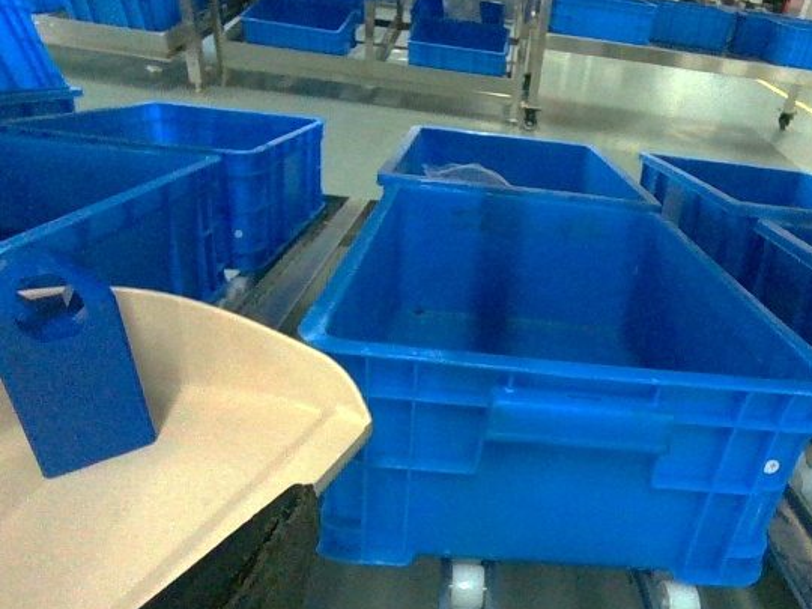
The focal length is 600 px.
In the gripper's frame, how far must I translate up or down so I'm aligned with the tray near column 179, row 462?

It's 11.9cm down.

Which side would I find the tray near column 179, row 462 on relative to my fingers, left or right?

Looks like left.

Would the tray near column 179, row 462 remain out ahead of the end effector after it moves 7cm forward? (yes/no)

Yes

